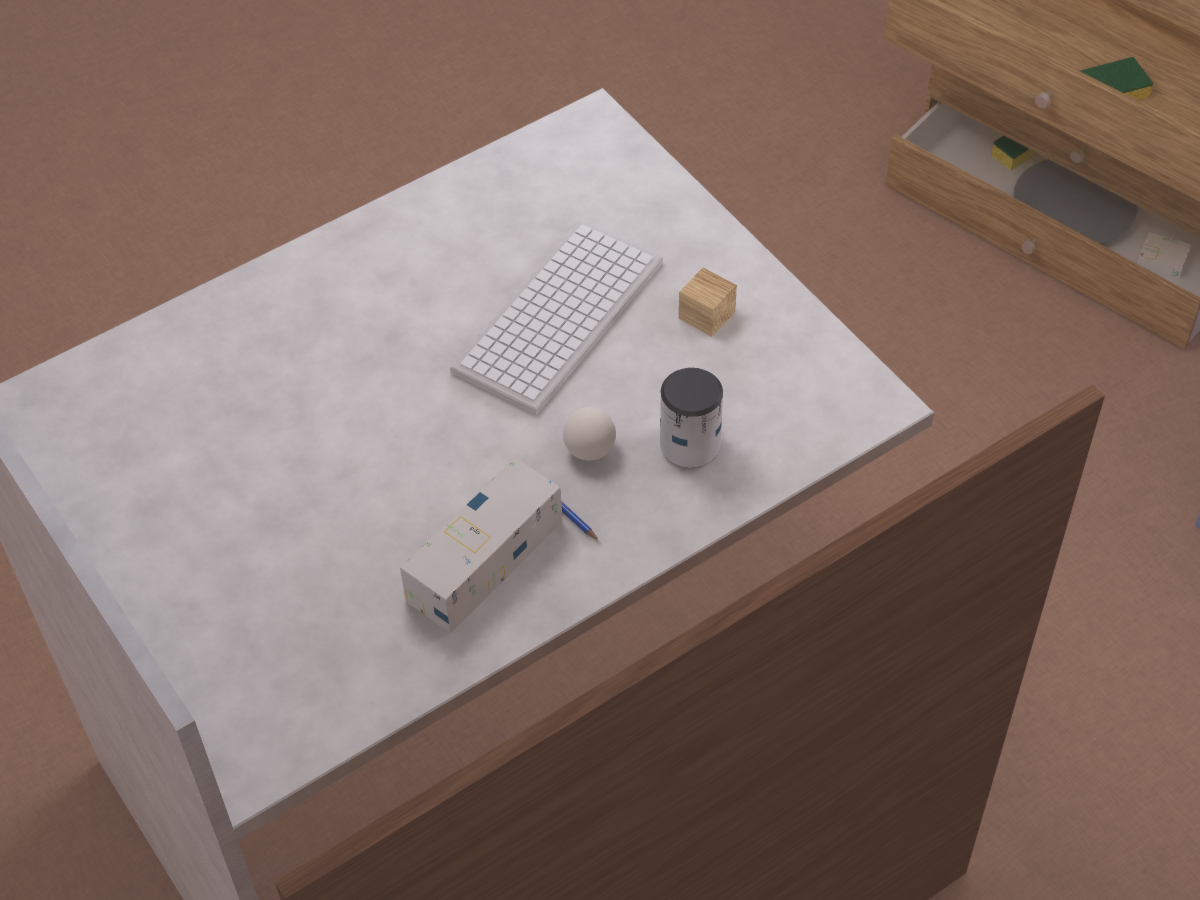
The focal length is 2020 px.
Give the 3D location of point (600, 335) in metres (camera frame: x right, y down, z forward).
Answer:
(0.001, -0.146, 2.572)

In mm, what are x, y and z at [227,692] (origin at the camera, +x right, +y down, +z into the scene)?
(-419, 273, 2271)

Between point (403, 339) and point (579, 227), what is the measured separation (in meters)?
0.286

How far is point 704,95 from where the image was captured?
4.189 meters

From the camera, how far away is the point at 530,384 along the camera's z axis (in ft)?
8.254

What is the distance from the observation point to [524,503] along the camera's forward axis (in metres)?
2.335

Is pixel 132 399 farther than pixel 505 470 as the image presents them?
Yes

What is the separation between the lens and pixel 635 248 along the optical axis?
2.652m

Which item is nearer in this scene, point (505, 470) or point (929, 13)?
point (505, 470)

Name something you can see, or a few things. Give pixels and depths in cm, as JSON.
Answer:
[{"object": "ball", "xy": [589, 433], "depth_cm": 241.2}]

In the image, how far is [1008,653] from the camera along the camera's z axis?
100.72 inches

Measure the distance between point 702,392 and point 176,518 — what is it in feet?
2.124

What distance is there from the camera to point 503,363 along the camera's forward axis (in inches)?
99.73

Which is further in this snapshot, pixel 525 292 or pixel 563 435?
pixel 525 292

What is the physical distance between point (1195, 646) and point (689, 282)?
130.7 cm

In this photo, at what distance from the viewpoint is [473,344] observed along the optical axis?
2.557 m

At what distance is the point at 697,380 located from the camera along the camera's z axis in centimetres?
239.1

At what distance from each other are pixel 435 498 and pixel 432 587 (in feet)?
0.620
